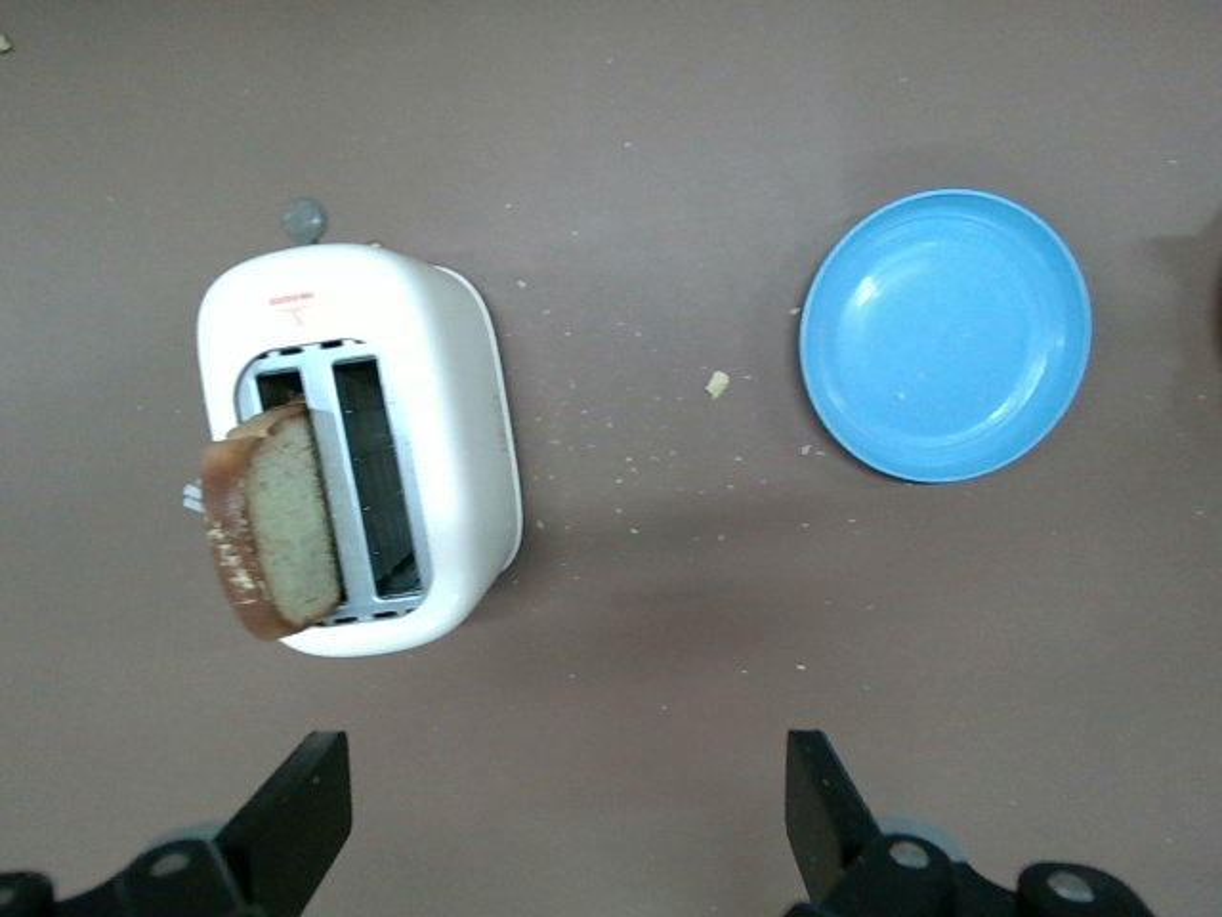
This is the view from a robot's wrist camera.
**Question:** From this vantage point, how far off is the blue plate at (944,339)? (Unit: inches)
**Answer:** 20.5

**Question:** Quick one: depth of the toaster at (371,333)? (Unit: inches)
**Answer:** 14.9

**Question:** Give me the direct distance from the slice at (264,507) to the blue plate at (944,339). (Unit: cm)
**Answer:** 44.8

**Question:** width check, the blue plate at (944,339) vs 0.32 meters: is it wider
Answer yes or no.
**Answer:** no

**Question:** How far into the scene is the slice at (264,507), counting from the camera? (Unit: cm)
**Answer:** 33.8

